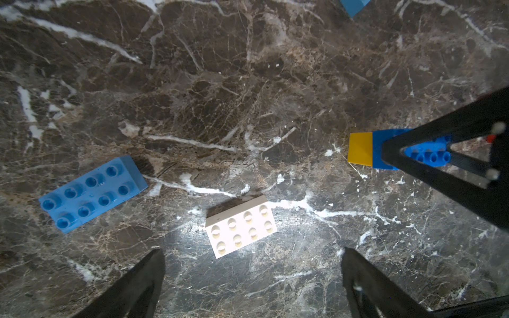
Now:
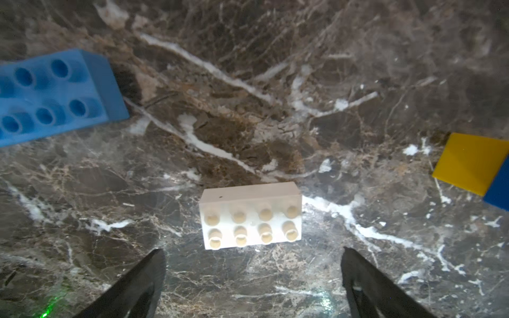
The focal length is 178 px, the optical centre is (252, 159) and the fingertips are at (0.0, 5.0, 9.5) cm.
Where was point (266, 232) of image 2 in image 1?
[253, 233]
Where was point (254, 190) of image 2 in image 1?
[239, 208]
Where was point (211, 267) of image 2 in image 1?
[223, 276]
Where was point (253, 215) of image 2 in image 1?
[242, 225]
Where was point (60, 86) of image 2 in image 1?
[112, 181]
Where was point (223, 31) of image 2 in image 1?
[197, 121]
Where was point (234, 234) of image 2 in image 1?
[233, 241]
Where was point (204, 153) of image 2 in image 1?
[200, 194]
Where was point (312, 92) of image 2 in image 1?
[258, 137]
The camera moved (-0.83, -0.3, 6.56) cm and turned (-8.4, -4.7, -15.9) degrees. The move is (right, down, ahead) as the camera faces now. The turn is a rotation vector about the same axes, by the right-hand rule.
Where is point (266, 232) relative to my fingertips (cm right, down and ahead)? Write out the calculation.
In image 1: (253, 233)
Lens distortion: small
Without the rotation = (253, 233) rotated by (8.4, 4.7, 15.9) degrees = (251, 204)
Disparity in y = 204 − 232 = -28 px
Pixels from centre = 204 − 159 = 45 px
Depth = (focal length × move down − pixels from centre × move ahead) / disparity = (178 × (-0.3) − 45 × 6.56) / (-28) = (-53.4 − 295.2) / (-28) = -348.6 / (-28) = 12.5 cm
Right of the camera ≈ 1.0 cm
Down from the camera ≈ 4.7 cm
From the fingertips = (right, down, depth) − fingertips = (1.0, 4.7, 12.5) − (0.0, 5.0, 9.5) = (1.0, -0.3, 3.0) cm
Between the fingers? no
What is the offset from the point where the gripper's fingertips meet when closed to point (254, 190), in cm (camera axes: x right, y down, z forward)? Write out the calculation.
In image 1: (239, 208)
Lens distortion: small, but non-square pixels can throw off triangulation
Depth by eye ≈ 11.8 cm
Right of the camera ≈ 0.1 cm
Down from the camera ≈ 1.9 cm
From the fingertips = (right, down, depth) − fingertips = (0.1, 1.9, 11.8) − (0.0, 5.0, 9.5) = (0.1, -3.1, 2.3) cm
Between the fingers? no
